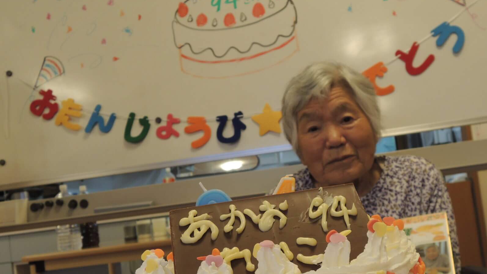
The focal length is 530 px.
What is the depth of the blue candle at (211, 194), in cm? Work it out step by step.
Opposite edges: (197, 199), (231, 199)
Actual size ≈ 6.1 cm
Size in the image = 231 - 197 = 34 px
Distance = focal length · actual size / size in the image = 530 · 6.1 / 34 = 95.1 cm
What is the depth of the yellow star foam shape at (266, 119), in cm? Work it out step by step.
Opposite edges: (266, 103), (266, 134)
Actual size ≈ 13.3 cm
Size in the image = 134 - 103 = 31 px
Distance = focal length · actual size / size in the image = 530 · 13.3 / 31 = 227.4 cm
